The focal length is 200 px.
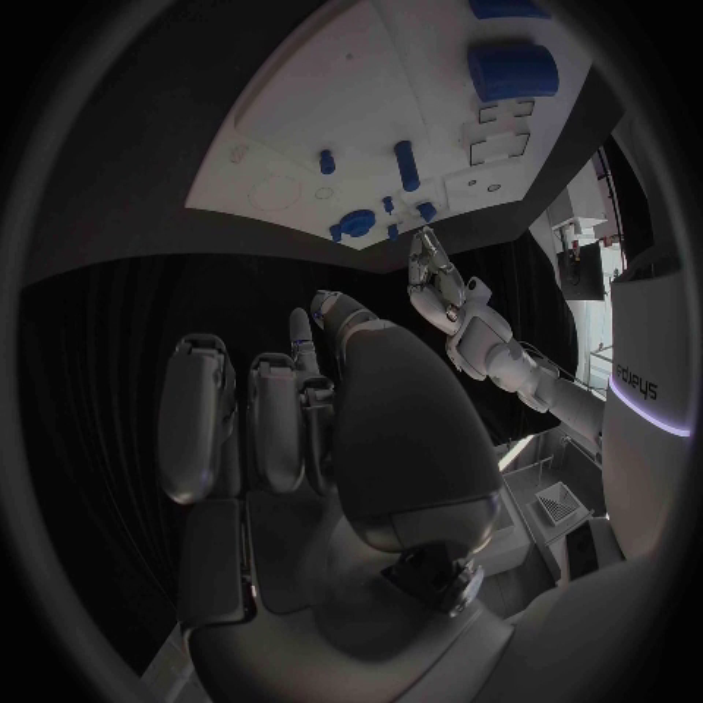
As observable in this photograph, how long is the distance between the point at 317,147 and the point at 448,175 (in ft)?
0.610

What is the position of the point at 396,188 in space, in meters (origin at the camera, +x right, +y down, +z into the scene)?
(0.068, -0.180, 0.233)

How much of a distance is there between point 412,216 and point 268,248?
0.886 feet

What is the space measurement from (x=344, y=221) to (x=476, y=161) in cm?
20.1

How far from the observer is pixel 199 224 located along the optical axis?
0.188m

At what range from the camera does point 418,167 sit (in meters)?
0.191

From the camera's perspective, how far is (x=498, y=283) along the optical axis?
1.036 metres

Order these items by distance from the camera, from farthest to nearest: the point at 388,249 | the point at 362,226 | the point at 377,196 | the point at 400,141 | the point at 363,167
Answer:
the point at 388,249
the point at 362,226
the point at 377,196
the point at 363,167
the point at 400,141

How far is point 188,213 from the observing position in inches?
6.34

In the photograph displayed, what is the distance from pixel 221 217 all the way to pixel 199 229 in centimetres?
3.5

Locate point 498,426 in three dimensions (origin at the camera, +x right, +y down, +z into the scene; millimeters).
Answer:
(999, 407, 1034)

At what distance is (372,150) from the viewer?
5.65 inches

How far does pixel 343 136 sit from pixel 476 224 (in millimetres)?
446

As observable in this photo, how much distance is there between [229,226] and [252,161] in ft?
0.374

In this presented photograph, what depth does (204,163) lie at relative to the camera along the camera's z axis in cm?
11.3

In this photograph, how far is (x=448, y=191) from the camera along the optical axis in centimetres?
23.7

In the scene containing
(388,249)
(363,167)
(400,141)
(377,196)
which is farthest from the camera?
(388,249)

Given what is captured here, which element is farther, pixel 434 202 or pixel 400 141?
pixel 434 202

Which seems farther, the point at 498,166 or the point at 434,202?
the point at 434,202

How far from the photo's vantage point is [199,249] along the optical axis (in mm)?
241

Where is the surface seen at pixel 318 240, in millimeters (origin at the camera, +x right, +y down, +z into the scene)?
(-57, -176, 370)

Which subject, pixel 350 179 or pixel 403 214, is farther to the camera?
pixel 403 214

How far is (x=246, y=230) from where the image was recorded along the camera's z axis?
248mm
